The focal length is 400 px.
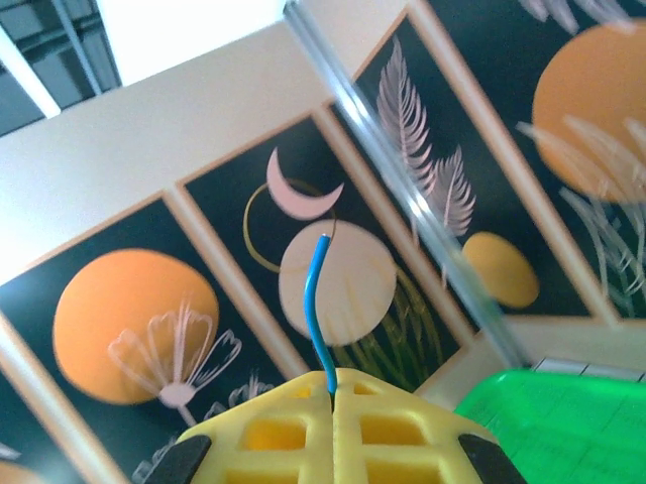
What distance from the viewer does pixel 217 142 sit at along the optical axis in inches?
30.38

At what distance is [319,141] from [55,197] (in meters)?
0.499

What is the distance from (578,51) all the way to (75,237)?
787mm

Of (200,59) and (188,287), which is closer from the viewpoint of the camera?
(188,287)

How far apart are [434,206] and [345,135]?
24.7cm

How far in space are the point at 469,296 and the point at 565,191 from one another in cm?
36.1

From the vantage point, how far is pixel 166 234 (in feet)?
2.364

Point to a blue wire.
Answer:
(311, 292)

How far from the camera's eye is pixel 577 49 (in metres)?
0.480

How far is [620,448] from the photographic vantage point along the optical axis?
0.573 metres

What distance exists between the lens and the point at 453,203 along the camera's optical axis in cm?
81.3

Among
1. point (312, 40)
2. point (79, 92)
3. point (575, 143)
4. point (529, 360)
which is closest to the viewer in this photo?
point (575, 143)

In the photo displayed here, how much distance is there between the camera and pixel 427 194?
86.7 centimetres

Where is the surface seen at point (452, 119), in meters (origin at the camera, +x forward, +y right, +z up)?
(0.693, 0.227, 0.222)

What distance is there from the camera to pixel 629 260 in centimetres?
57.8

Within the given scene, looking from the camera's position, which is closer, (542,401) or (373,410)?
(373,410)

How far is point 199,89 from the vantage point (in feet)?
2.528

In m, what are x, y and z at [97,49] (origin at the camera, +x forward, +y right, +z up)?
(2.406, -1.374, 1.198)
